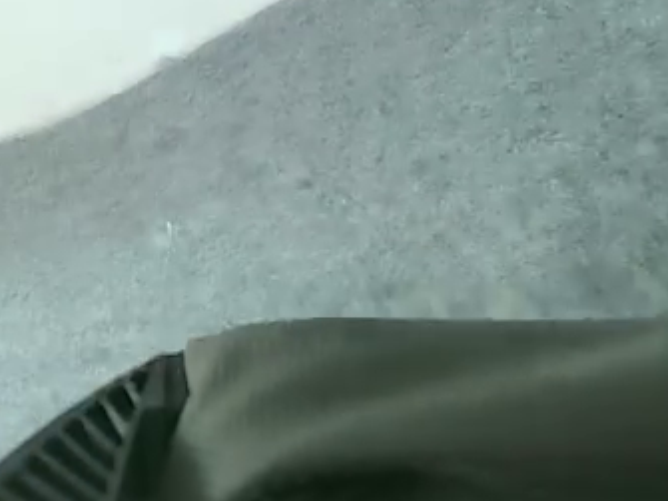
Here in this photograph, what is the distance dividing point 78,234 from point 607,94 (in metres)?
0.264

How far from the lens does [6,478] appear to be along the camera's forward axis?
10.2cm

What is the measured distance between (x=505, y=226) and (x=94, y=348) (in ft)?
0.659

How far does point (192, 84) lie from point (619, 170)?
22.7 centimetres

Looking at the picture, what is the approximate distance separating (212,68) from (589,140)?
205mm

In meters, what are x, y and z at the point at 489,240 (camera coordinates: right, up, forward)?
(0.054, 0.004, 0.323)

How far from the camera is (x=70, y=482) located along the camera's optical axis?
0.103 meters

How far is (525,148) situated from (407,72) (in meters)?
0.069

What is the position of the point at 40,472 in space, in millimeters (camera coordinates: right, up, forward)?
(-34, -26, 104)

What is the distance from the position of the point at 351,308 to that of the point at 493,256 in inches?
2.22

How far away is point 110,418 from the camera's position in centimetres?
11.7

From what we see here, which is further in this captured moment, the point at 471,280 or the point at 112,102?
the point at 112,102

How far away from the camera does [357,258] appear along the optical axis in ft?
1.150

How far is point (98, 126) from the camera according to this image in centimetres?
48.5

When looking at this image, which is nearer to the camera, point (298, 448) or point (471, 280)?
point (298, 448)

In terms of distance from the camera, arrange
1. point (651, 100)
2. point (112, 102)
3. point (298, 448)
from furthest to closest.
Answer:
point (112, 102)
point (651, 100)
point (298, 448)

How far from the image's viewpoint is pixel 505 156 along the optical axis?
0.333m

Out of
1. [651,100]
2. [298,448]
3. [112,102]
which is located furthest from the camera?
[112,102]

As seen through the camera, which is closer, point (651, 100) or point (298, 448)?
point (298, 448)

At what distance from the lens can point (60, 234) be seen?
0.463m

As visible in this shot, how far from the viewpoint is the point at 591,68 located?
32.9cm

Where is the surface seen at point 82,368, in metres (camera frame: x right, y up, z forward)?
(-0.116, -0.055, 0.413)

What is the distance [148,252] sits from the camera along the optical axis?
0.420 m
